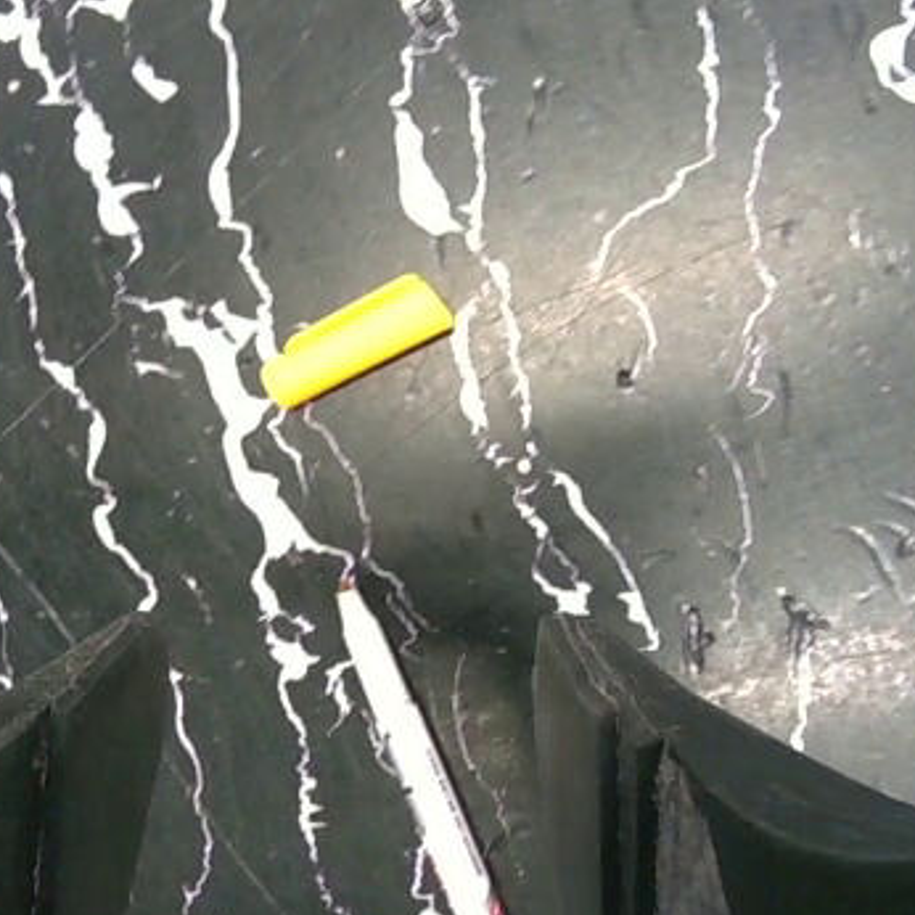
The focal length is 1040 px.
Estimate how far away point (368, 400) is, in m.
0.229
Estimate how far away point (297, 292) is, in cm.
22.9
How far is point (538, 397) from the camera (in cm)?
22.3
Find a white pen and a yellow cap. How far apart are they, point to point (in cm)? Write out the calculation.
White pen: pixel (400, 723), depth ~ 22.8 cm
Yellow cap: pixel (390, 321), depth ~ 21.7 cm
Offset across the image ~ 8.6 cm
Depth offset = 22.8 - 21.7 = 1.1 cm
Total distance = sqrt(offset across the image**2 + depth offset**2) = sqrt(8.6**2 + 1.1**2) = 8.7 cm
